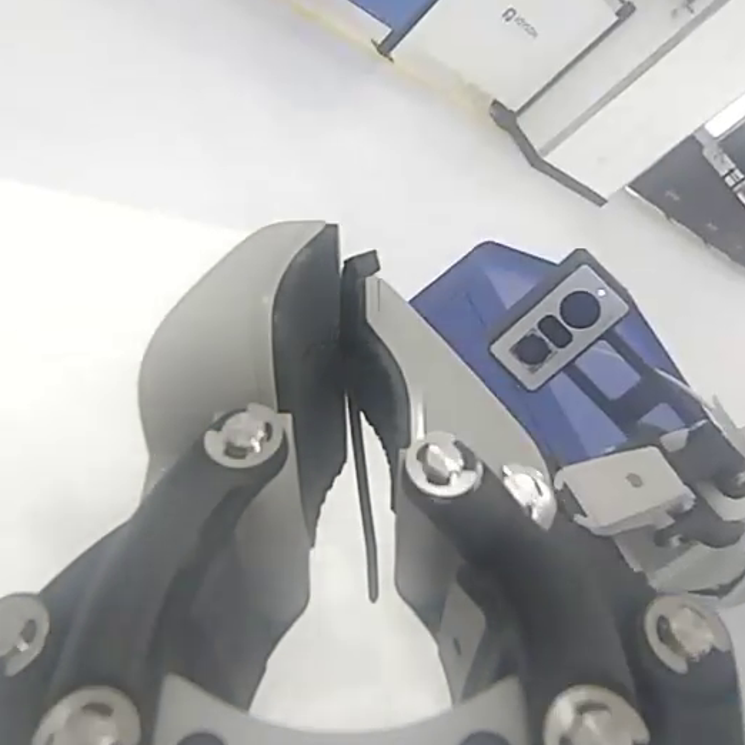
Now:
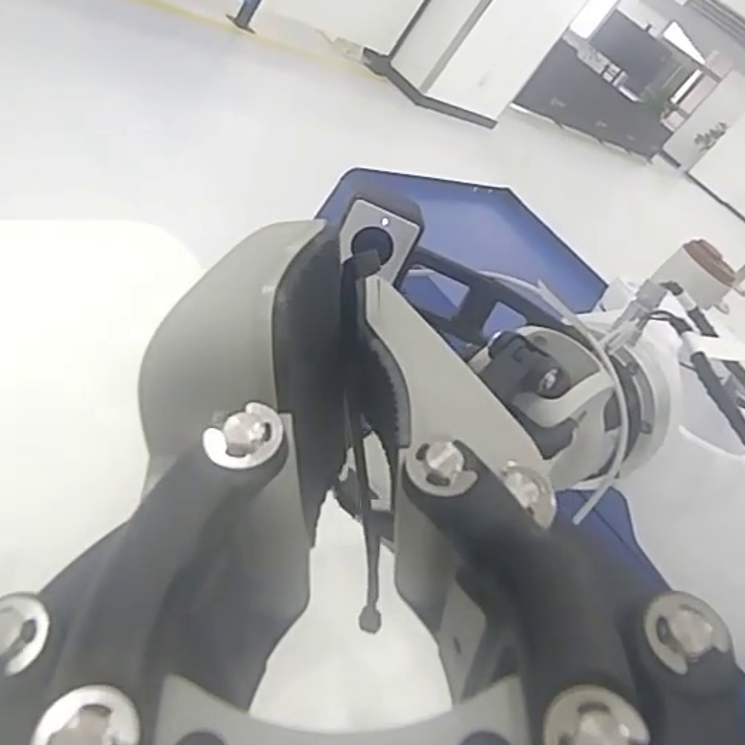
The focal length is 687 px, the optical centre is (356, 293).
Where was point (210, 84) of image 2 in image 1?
[340, 102]
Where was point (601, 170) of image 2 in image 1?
[702, 273]
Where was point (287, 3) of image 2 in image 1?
[432, 41]
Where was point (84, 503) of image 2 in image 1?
hidden
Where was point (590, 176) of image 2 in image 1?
[689, 276]
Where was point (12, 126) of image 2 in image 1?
[152, 100]
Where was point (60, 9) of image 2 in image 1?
[220, 0]
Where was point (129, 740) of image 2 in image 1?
on the gripper
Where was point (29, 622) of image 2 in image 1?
on the gripper
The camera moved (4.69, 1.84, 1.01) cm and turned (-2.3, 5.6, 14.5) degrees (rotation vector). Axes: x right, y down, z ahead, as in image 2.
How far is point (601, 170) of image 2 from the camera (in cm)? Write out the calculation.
In image 1: (702, 273)
Lens distortion: small
Corrected for the turn = (702, 273) rotated by (2.3, -5.6, -14.5) degrees = (605, 172)
Disparity in x = 605 − 601 = 4 px, too small to triangulate
Estimated depth ≈ 571.2 cm
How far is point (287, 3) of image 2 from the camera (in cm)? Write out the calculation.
In image 1: (432, 41)
Lens distortion: small
Corrected for the turn = (432, 41) rotated by (2.3, -5.6, -14.5) degrees = (296, 7)
Disparity in x = 296 − 287 = 9 px, too small to triangulate
Estimated depth ≈ 398.8 cm
